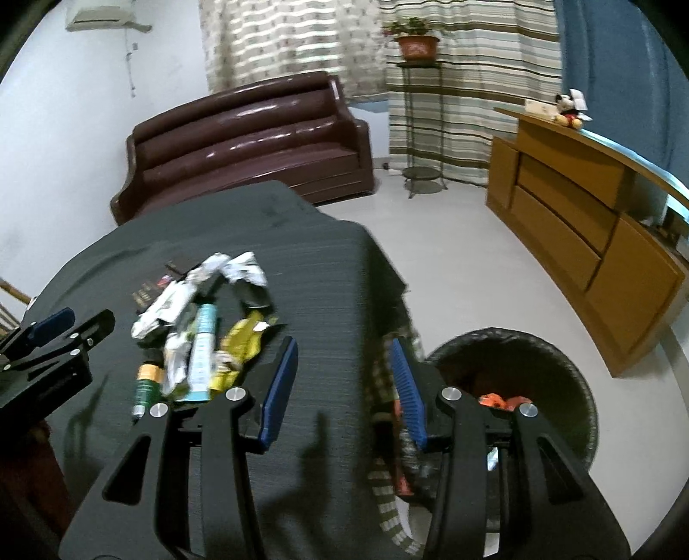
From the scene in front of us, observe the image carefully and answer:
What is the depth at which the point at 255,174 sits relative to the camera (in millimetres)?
1471

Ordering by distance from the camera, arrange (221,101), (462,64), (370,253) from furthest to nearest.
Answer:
1. (221,101)
2. (462,64)
3. (370,253)

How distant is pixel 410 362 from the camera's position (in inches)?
3.81

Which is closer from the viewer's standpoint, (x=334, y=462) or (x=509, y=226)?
(x=334, y=462)

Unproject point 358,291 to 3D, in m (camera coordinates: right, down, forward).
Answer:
(0.010, 0.009, 0.221)

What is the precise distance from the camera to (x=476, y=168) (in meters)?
1.633

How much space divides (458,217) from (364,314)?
1424 mm

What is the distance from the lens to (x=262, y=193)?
49.6cm

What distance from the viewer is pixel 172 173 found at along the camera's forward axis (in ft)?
5.142

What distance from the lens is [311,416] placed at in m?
0.141

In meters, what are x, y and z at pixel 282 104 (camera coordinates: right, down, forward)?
(-0.478, -1.331, 1.652)

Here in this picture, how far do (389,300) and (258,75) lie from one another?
2209 millimetres

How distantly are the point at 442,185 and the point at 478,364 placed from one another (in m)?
1.713

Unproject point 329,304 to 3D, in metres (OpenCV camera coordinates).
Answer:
(-0.013, 0.019, 0.210)

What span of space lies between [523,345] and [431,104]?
178.0 cm

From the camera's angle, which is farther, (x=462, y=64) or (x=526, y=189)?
(x=462, y=64)

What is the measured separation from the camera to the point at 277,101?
1.646 metres

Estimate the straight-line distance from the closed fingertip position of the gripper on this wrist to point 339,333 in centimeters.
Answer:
5.8

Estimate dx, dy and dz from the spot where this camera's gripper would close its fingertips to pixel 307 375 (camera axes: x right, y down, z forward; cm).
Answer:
(-2.6, 2.5, 3.4)

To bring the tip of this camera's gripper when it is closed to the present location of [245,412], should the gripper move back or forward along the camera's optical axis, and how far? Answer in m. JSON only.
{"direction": "back", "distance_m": 0.060}

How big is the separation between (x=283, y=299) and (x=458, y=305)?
34.24 inches

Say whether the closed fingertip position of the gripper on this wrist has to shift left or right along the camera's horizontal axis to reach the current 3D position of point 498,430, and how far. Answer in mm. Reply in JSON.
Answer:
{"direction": "right", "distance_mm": 45}

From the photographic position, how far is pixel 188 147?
158.8 cm

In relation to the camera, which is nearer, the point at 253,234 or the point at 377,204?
the point at 253,234

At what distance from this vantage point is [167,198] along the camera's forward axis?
143.8cm

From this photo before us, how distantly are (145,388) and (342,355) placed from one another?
0.471ft

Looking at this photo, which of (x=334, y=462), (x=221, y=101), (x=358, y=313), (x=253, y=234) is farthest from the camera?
(x=221, y=101)
